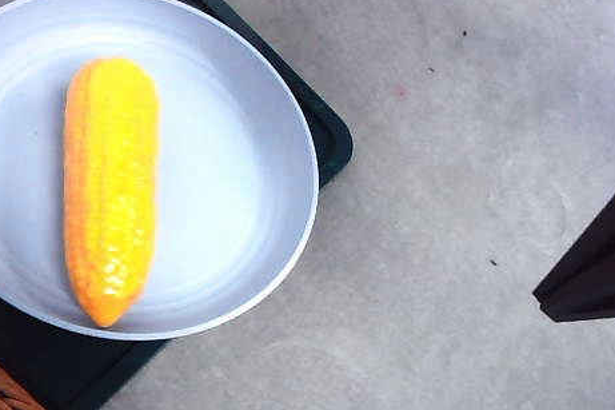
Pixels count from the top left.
Need the farther of the corn seen at (111, 99) and the plate seen at (236, 162) from the camera. Reply in plain English. Answer: That's the plate.
Hey, how wide's the corn seen at (111, 99)? Reply in plain English. Answer: 43 millimetres or so.
Sanity check: how long is the corn seen at (111, 99) really? Reply in plain English. Answer: It's about 139 millimetres long.
Using depth, how far is the plate seen at (236, 162) from the corn seen at (111, 99)? Reply in plain English. Answer: My estimate is 88 millimetres.
